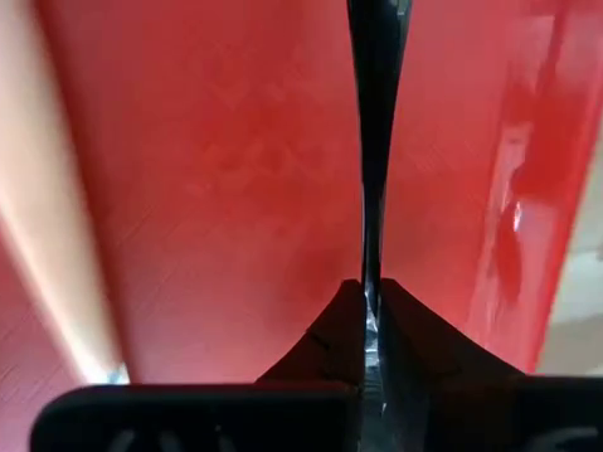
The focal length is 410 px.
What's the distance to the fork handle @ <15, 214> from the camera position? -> The depth is 10.4 cm.
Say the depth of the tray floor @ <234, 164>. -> Looks like 11.9 cm.
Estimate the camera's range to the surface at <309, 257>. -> 13.7 cm.
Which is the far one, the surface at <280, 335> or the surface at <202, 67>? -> It would be the surface at <280, 335>.
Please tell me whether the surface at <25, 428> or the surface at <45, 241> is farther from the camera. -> The surface at <25, 428> sits farther back.
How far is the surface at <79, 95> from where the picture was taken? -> It's roughly 10.2 cm from the lens.
